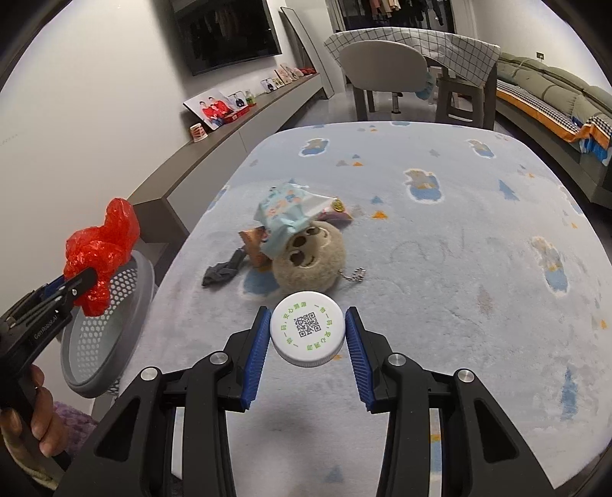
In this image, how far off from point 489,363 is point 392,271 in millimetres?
131

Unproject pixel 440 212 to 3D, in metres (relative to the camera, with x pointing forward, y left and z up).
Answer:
(0.256, -0.165, 0.061)

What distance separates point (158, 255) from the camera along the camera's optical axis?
3.008ft

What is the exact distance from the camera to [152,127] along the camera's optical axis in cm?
77.0

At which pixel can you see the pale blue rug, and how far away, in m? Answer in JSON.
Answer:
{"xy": [459, 267], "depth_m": 0.204}

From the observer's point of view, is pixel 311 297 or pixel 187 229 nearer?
pixel 311 297

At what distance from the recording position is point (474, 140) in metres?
0.37

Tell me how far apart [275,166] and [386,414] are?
41.8cm

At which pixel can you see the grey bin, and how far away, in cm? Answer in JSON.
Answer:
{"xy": [111, 325], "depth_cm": 34.4}

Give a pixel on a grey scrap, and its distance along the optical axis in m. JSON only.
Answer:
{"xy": [225, 270], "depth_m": 0.250}

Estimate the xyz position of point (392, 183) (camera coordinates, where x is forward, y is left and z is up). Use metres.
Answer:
(0.311, -0.123, 0.113)

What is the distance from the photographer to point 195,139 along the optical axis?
0.94 meters

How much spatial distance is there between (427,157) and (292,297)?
36.9cm

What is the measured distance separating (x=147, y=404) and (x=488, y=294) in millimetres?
257

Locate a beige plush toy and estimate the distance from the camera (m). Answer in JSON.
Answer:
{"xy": [310, 259], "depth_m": 0.198}

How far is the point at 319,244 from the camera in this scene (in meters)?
0.20

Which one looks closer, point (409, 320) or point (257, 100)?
point (409, 320)

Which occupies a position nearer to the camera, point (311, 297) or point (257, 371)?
point (257, 371)

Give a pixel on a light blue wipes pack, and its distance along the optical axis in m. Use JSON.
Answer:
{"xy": [287, 206], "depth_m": 0.192}

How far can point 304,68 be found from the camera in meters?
2.04

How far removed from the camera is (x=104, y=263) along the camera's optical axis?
16.0cm

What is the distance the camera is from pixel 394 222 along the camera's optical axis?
10.26 inches

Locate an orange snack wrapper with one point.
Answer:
[254,242]
